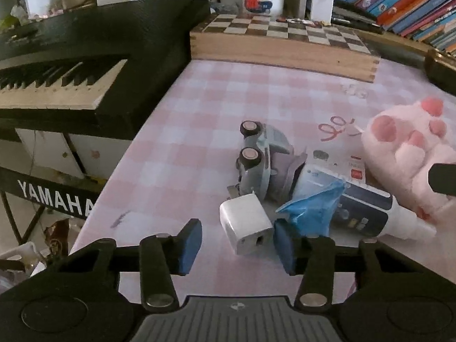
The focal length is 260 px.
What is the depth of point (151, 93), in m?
0.298
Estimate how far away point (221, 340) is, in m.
0.047
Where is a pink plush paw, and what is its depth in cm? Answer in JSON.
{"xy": [407, 154], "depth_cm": 16.2}
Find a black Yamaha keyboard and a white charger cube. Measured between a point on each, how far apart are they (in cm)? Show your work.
Black Yamaha keyboard: at (70, 44), depth ≈ 37.9 cm
White charger cube: at (246, 227), depth ≈ 15.3 cm
Difference across the image ≈ 40.4 cm
Depth difference = 37.9 - 15.3 = 22.6 cm
Total distance = √(difference across the image² + depth difference²) = √(40.4² + 22.6²) = 46.3 cm
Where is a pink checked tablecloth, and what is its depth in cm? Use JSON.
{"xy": [211, 111], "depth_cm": 28.1}
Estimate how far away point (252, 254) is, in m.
0.167
